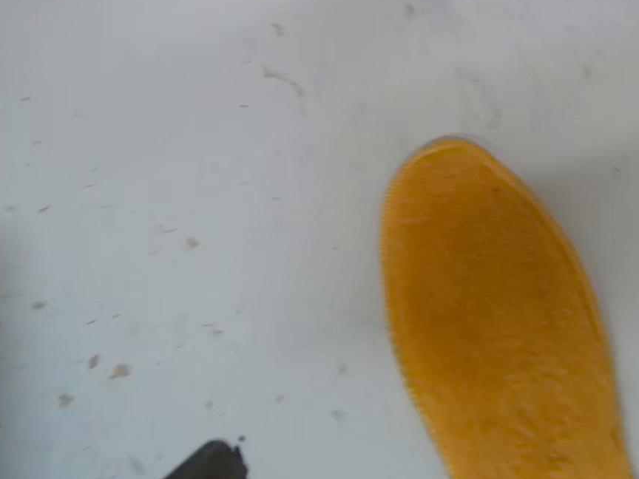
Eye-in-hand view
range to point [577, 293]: 17.9 centimetres
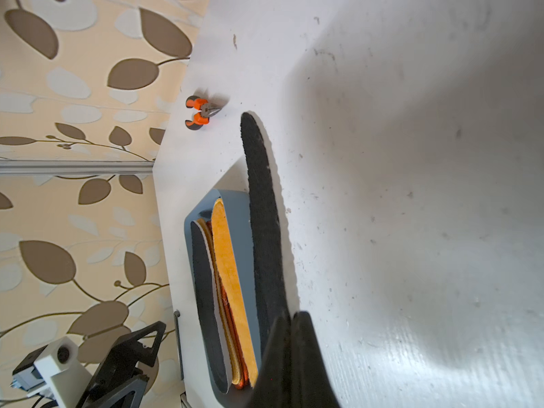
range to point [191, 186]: 45.5 centimetres
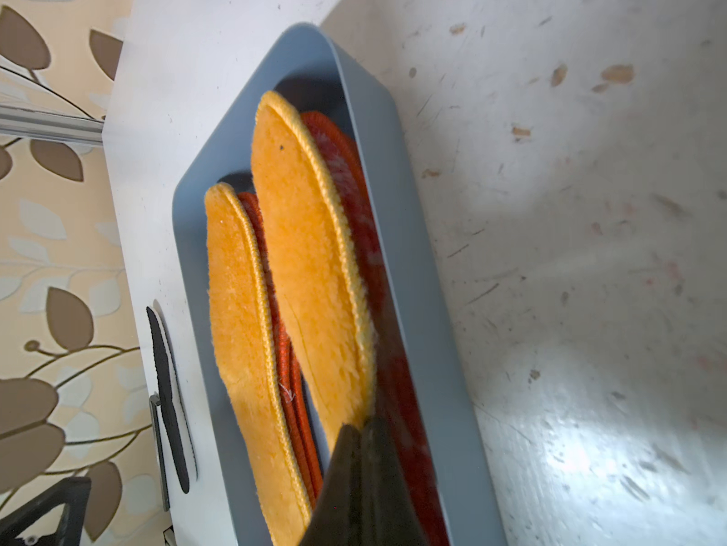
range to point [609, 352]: 9.3 centimetres
